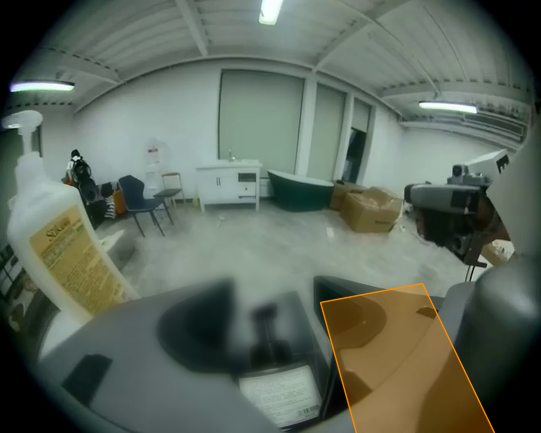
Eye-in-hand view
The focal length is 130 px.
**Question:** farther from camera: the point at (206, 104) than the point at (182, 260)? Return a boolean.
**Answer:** true

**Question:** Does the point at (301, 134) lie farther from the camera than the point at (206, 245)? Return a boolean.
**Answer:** true

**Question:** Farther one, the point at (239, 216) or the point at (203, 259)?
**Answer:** the point at (239, 216)

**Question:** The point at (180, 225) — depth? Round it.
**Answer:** 1.6 meters

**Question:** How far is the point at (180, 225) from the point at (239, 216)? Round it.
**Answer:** 0.9 meters

